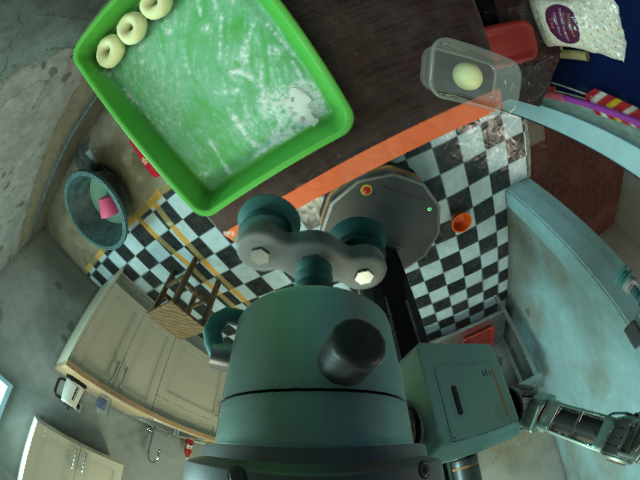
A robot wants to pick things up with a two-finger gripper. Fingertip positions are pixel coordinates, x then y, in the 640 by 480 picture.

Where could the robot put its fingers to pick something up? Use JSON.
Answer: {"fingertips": [[462, 56], [462, 95]]}

